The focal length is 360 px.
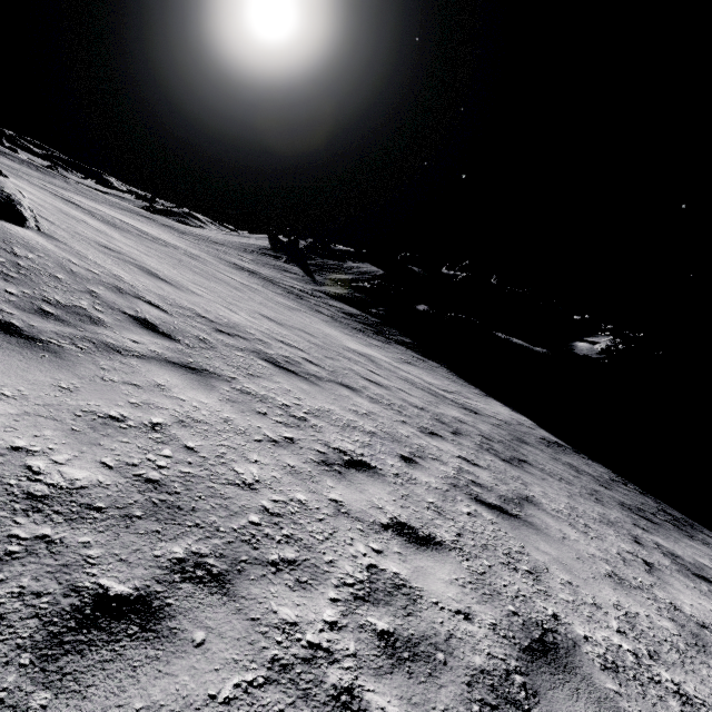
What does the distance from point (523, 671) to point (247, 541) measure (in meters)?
1.87

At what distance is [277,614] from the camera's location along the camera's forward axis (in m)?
1.72

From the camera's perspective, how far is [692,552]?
9203mm

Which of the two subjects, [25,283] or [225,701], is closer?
[225,701]

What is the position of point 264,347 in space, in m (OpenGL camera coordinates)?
(-1.90, 0.17, -7.37)

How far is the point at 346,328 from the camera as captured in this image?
21984 mm

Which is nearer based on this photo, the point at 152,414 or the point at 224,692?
the point at 224,692

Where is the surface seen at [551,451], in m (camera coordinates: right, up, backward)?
(8.28, -4.03, -15.09)

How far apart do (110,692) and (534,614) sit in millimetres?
2972

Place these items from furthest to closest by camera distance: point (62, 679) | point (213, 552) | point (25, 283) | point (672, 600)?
point (672, 600) → point (25, 283) → point (213, 552) → point (62, 679)

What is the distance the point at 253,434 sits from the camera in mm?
3340

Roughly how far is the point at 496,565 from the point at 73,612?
3.28 metres

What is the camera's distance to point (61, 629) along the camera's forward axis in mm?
1234

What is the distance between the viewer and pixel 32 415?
82.1 inches

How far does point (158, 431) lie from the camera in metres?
2.59

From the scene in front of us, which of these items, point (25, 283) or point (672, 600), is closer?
point (25, 283)

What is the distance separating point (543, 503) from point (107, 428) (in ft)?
23.0

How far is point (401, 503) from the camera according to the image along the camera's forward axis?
11.8 ft

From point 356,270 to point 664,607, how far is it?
4354 centimetres

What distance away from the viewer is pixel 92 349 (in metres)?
3.31

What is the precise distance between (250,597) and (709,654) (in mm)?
5139

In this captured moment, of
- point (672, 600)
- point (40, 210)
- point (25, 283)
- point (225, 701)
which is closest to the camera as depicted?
point (225, 701)

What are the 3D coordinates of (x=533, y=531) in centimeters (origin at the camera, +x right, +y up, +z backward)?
(239, -236, -480)
